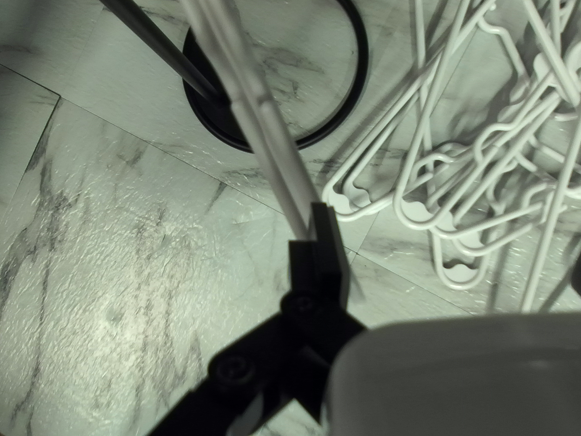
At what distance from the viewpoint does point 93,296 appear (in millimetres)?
398

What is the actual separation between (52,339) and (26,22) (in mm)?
301

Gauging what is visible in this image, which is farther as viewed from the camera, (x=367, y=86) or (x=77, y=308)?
(x=77, y=308)

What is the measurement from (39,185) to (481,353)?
1.411 feet

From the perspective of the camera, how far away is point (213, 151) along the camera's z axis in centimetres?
38.9

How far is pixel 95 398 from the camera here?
39.4 cm

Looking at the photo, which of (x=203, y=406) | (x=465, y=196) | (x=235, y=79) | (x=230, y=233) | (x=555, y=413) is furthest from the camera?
(x=230, y=233)

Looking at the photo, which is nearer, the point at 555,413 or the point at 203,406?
the point at 555,413

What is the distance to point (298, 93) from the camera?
0.38 m

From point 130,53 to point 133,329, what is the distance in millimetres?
250

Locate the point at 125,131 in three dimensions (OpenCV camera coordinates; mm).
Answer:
(-150, -79, 400)

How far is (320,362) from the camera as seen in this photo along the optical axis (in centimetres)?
10.3

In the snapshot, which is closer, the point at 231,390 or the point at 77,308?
the point at 231,390

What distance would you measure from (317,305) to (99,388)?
0.36 meters

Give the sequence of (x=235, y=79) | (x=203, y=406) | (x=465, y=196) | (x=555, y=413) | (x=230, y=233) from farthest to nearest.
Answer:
(x=230, y=233)
(x=465, y=196)
(x=235, y=79)
(x=203, y=406)
(x=555, y=413)

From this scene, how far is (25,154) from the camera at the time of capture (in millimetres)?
412

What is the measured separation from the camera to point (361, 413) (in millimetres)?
69

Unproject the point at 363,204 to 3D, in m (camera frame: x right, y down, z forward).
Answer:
(0.060, -0.011, 0.365)

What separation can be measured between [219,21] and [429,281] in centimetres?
25.7

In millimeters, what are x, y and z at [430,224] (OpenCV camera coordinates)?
(107, 5, 344)

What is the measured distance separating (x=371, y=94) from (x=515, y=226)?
0.15 metres

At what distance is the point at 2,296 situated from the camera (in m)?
0.41

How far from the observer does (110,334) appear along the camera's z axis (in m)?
0.39
